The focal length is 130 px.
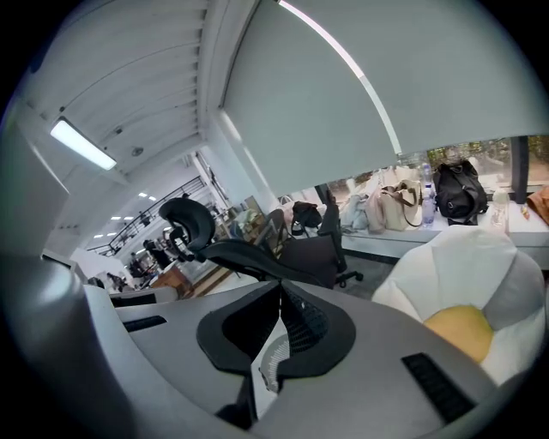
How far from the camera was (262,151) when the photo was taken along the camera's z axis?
162.2 cm

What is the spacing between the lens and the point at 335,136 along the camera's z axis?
831 millimetres

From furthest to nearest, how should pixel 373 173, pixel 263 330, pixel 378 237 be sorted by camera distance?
pixel 373 173 → pixel 378 237 → pixel 263 330

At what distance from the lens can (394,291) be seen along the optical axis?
1.409ft

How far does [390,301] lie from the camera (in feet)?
1.336

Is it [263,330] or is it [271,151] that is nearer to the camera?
[263,330]

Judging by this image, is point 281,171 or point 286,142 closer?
point 286,142

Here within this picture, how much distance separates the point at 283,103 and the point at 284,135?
308 millimetres

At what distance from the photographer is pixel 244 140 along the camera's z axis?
69.84 inches

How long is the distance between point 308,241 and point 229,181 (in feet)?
8.242

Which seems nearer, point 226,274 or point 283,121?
point 283,121

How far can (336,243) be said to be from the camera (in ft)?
2.179

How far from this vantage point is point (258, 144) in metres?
1.596

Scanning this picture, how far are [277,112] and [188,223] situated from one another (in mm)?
1290

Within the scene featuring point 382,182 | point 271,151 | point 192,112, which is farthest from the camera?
point 192,112

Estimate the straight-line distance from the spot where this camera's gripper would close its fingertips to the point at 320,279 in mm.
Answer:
654

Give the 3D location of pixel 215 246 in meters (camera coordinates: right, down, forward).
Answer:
(-0.167, 0.069, 0.305)

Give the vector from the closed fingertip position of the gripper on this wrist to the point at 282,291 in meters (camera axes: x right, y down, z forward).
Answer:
(0.008, 0.006, -0.010)

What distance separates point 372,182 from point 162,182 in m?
5.909

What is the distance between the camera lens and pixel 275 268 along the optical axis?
38.8 centimetres

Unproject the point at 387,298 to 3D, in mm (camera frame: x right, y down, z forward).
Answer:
(470, 354, 425)

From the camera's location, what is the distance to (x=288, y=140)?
118.8 centimetres

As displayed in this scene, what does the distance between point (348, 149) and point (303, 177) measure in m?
0.609

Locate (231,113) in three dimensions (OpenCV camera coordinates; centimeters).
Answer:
(-77.2, -162.8, 159.6)

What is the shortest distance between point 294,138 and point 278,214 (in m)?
0.879

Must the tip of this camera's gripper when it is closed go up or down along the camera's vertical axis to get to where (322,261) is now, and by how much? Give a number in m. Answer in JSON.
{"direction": "down", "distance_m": 0.208}

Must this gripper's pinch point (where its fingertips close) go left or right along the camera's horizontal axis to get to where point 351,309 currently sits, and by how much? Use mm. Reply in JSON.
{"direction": "right", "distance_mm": 48}
